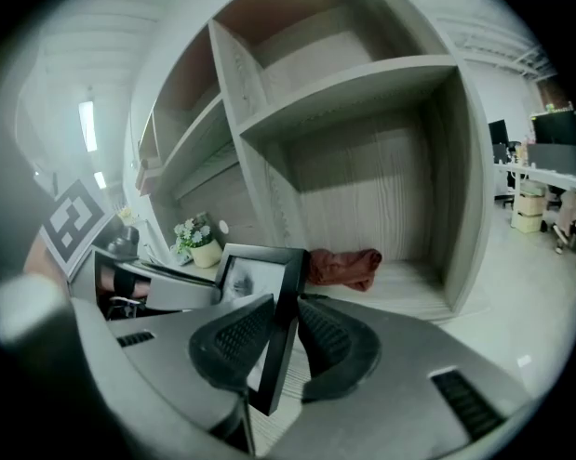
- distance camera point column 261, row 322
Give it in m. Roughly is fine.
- Looks like 0.09m.
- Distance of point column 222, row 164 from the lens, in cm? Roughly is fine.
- 34cm or so.
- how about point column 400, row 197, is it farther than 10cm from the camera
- Yes
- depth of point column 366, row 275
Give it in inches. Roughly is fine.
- Depth: 8in.
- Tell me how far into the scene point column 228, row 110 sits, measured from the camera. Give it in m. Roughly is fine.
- Roughly 0.14m.
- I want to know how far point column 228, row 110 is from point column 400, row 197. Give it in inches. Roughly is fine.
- About 12in apart.
